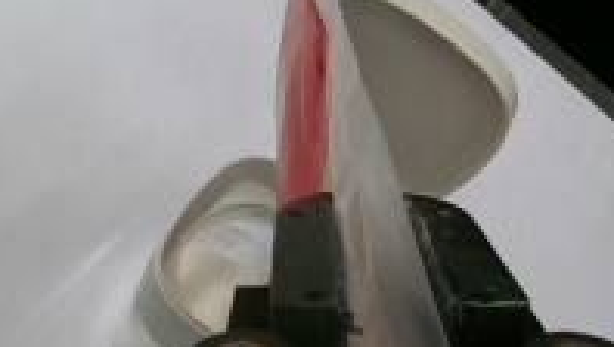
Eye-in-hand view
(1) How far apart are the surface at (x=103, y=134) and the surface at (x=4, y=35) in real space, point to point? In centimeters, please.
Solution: About 7.4 cm
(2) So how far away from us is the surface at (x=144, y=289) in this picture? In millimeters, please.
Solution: About 226 mm
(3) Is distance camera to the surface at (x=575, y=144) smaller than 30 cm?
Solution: No
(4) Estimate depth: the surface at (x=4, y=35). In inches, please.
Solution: About 14.0 in
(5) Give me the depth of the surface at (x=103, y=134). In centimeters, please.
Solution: About 34.7 cm
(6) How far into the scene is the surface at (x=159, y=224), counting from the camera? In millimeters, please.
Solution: About 334 mm
